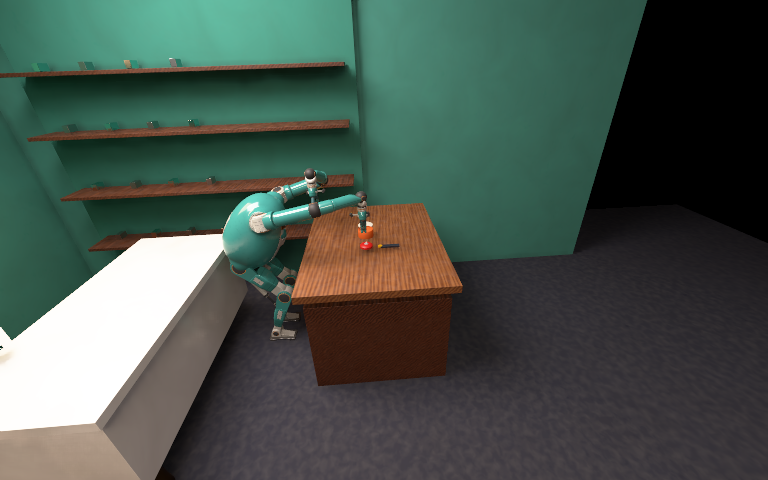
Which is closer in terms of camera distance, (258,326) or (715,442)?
(715,442)

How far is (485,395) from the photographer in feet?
6.57

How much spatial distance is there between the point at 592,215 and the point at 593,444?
3.36 m

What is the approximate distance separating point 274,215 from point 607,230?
12.902ft

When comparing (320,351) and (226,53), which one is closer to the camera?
(320,351)

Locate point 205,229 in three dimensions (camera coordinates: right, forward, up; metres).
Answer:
(-1.636, 2.914, 0.096)

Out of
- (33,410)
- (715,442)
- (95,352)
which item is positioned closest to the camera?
(33,410)

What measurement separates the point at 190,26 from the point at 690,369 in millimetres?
4110

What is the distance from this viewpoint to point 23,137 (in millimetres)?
2504

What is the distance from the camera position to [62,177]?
266.8 cm

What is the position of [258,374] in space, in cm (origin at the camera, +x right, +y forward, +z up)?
(-86.5, 219.2, -92.7)

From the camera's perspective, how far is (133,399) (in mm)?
1348

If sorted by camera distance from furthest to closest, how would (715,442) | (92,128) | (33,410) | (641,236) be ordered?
(641,236), (92,128), (715,442), (33,410)

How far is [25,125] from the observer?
8.087 ft

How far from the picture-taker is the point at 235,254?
2023 mm

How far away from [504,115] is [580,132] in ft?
2.40

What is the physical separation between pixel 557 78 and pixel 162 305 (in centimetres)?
320.7

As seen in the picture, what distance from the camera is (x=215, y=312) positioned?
6.884 feet

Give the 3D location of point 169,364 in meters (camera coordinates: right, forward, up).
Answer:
(-1.078, 1.598, -0.626)

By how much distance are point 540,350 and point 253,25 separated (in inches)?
120.98

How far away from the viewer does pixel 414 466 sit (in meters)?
1.66

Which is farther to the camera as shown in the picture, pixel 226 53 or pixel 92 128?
pixel 92 128

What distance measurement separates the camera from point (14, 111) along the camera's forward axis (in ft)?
7.92
